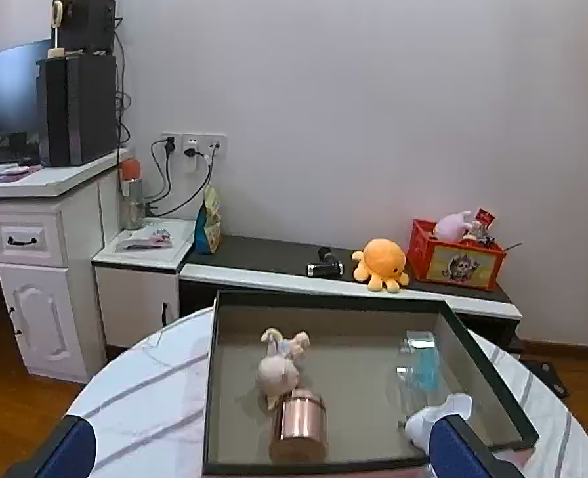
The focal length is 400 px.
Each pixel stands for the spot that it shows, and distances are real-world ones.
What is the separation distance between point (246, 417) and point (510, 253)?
1.577 metres

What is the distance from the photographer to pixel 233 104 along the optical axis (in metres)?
1.403

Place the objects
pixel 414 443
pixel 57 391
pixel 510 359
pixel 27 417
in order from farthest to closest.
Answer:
pixel 57 391
pixel 27 417
pixel 510 359
pixel 414 443

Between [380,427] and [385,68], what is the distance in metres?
1.305

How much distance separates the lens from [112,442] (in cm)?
28.3

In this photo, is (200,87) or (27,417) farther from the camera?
(200,87)

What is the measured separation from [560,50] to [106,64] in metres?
1.711

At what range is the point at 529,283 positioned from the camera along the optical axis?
1.610 metres

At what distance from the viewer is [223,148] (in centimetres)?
145.8

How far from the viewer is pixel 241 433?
12.49 inches

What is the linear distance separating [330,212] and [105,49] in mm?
1018

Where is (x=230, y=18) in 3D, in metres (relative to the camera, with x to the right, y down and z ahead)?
(-0.207, -0.802, 1.288)

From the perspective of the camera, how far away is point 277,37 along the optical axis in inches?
51.82

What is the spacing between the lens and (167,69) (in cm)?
135.2

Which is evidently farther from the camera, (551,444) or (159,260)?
(159,260)

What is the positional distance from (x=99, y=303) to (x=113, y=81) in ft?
2.597

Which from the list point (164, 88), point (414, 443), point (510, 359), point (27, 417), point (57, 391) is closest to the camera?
point (414, 443)

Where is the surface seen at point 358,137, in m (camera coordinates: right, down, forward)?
(0.237, -0.373, 1.437)

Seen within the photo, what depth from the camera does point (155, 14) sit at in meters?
1.274

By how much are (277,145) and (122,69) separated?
2.168 ft

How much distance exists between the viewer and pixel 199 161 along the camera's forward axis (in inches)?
57.51

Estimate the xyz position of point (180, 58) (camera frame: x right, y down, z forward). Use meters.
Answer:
(-0.393, -0.674, 1.338)
